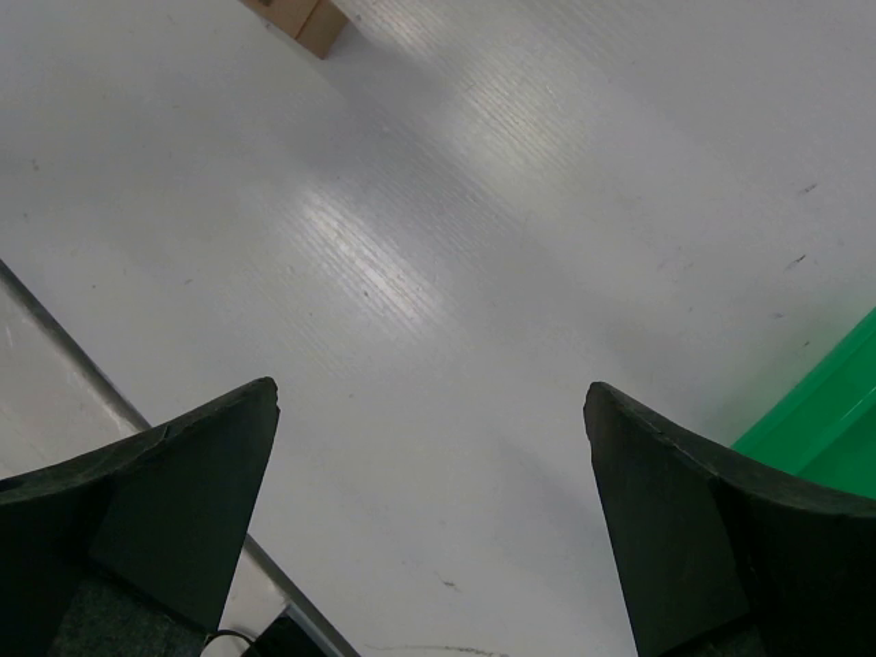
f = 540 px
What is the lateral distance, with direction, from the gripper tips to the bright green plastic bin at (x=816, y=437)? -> 17.2 cm to the right
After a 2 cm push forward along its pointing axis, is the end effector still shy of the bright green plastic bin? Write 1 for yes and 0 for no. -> 1
